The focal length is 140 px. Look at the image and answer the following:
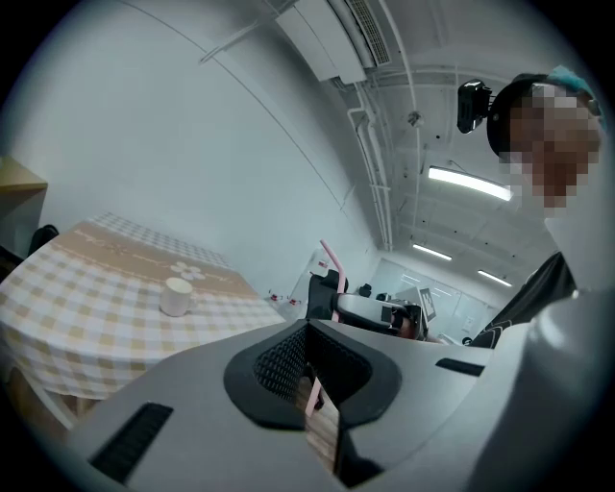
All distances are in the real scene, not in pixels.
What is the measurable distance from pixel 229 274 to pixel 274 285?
1.056 metres

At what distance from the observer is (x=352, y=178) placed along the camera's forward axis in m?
2.382

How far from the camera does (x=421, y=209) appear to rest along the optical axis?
3.211 m

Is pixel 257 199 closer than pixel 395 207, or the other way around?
pixel 257 199

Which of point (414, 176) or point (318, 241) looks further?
point (414, 176)

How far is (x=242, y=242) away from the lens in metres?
1.350

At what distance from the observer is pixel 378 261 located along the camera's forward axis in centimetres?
486.6

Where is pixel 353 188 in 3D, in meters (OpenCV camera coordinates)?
(0.821, -1.047, 2.459)

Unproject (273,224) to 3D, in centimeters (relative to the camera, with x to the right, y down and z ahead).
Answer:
(-37.8, -24.4, 155.9)

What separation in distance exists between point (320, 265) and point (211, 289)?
170.8cm

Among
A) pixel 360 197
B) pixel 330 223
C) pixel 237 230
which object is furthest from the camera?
pixel 360 197

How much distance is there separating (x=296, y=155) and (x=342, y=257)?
7.232ft

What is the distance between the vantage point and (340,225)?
259.9cm

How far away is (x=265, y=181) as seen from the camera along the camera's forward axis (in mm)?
1317

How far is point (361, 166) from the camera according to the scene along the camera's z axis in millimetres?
2493

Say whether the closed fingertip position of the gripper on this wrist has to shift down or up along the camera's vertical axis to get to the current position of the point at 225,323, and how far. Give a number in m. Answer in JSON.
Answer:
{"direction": "down", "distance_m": 0.214}

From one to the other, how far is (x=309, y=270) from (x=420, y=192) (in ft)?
10.158

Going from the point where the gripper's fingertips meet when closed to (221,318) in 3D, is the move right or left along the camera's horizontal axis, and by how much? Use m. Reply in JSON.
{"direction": "left", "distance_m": 0.317}

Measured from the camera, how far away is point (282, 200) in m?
1.533

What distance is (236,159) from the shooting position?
105.2cm

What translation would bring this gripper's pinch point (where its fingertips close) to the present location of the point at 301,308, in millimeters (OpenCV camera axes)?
(-92, 754, 1674)

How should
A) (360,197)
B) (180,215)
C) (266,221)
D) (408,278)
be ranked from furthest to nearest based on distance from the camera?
1. (408,278)
2. (360,197)
3. (266,221)
4. (180,215)

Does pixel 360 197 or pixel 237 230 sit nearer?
pixel 237 230

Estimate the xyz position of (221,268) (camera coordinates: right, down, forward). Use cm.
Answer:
(-57.8, 14.8, 88.4)

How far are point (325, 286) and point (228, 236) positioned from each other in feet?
3.323

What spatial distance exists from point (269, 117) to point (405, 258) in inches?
206.80

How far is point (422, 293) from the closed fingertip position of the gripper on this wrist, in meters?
0.180
